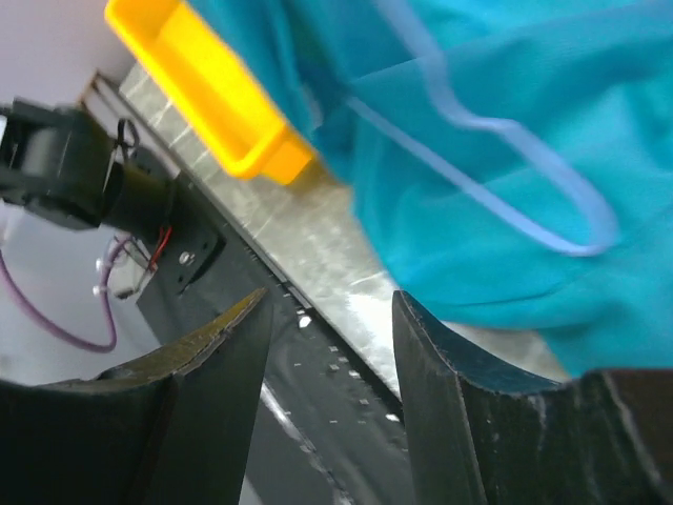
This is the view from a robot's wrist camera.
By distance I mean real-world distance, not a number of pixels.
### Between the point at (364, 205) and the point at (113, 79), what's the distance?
19.8in

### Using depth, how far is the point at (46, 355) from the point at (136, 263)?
6.7in

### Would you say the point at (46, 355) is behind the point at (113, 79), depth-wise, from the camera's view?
No

